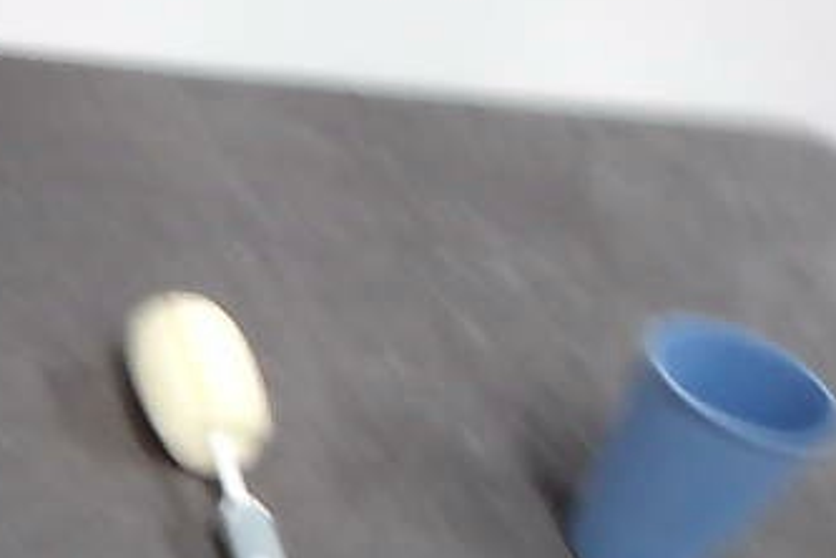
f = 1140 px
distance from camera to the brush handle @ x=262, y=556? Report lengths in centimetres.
43.8 centimetres
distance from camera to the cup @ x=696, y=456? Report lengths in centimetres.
45.2 centimetres
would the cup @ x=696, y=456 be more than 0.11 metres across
no
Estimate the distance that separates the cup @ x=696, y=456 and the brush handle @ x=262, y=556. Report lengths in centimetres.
17.7 centimetres
